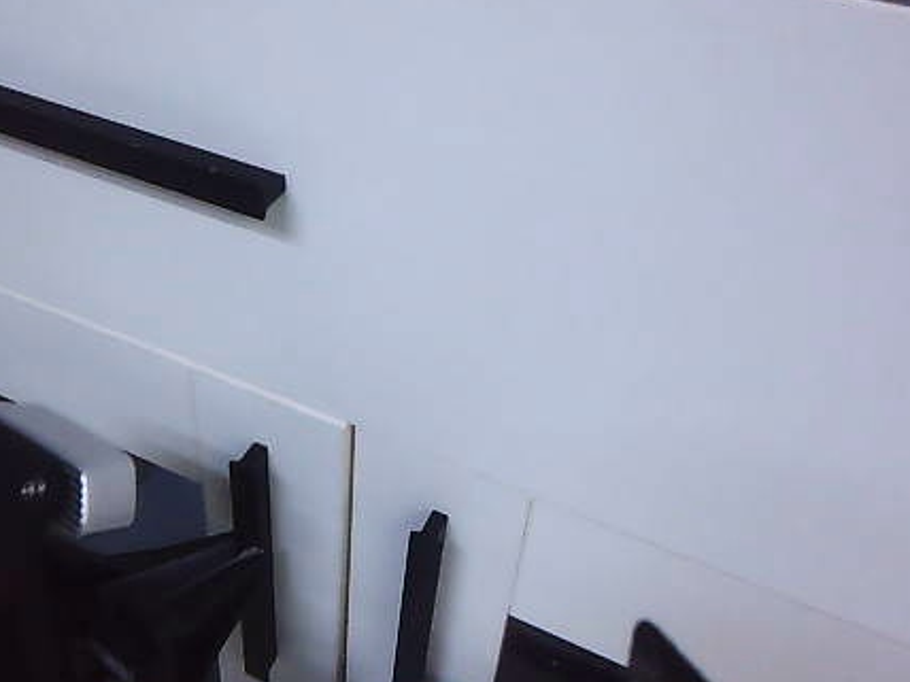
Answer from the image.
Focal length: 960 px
Q1. how far is the door handle at (256, 559) away from the gripper tips
Round it. Tell me briefly.
A1. approx 31 cm

